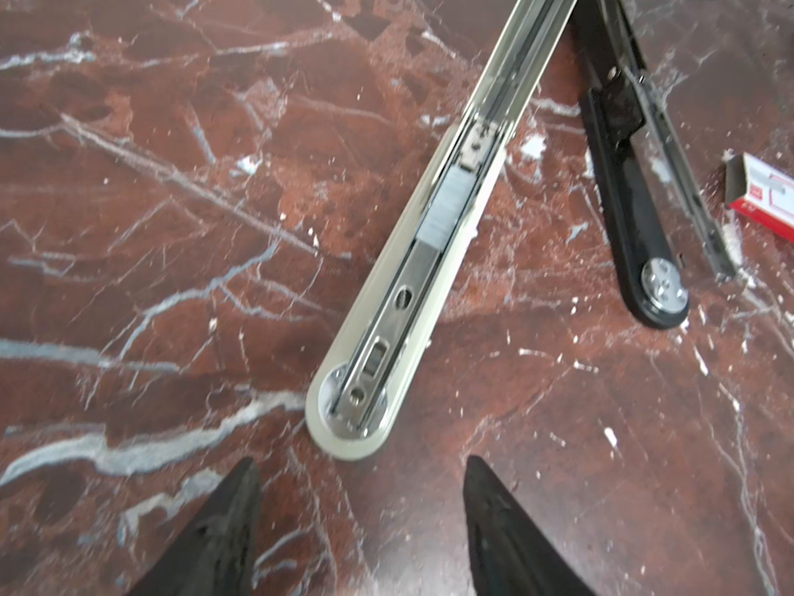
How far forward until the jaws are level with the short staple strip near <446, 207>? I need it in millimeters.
96 millimeters or so.

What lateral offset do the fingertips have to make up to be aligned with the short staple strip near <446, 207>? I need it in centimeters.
Roughly 4.0 centimeters to the right.

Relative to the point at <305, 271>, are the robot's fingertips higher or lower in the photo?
In the photo, the robot's fingertips appear lower than the point at <305, 271>.

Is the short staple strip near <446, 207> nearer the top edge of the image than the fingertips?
Yes.

